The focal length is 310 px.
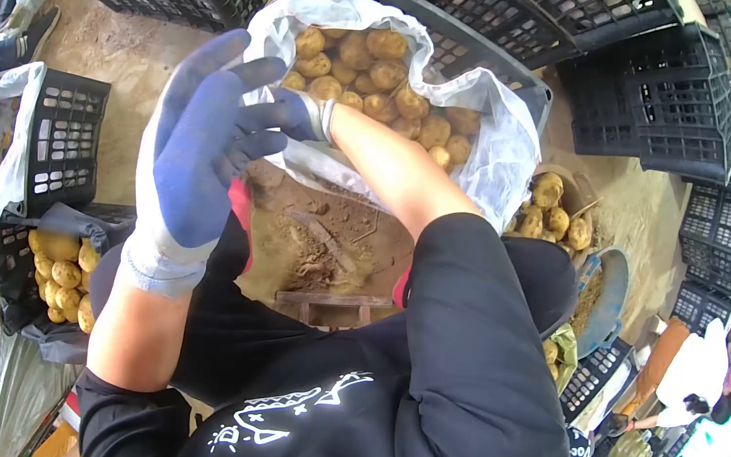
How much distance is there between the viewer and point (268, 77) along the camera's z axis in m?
0.171

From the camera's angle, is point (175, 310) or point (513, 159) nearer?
point (175, 310)

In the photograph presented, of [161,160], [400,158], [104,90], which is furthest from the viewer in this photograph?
[104,90]

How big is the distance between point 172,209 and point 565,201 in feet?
2.907

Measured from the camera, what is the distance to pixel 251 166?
65.3 cm

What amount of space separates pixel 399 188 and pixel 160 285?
0.247 metres

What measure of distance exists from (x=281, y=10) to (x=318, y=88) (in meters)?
0.244

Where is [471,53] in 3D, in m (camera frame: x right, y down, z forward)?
(0.201, -0.312, 0.464)

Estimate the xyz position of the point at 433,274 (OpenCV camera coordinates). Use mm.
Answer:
(58, 39, 252)

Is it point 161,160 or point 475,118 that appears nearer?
point 161,160

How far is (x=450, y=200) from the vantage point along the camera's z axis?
11.42 inches

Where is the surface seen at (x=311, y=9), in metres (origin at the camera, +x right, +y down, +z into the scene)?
(-0.071, -0.326, 0.365)

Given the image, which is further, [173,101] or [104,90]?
[104,90]

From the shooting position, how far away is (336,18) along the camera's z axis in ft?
1.259

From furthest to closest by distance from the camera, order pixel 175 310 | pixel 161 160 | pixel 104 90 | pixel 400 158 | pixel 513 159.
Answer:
pixel 104 90 > pixel 513 159 > pixel 400 158 > pixel 175 310 > pixel 161 160

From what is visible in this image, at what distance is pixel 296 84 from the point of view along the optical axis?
0.583 m

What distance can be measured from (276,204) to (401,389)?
545 millimetres

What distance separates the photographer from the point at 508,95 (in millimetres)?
457

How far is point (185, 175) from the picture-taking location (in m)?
0.129

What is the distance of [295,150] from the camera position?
1.355 ft

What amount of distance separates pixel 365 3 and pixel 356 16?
0.034 meters

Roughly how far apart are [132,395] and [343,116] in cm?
41.3

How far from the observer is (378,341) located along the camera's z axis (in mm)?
430
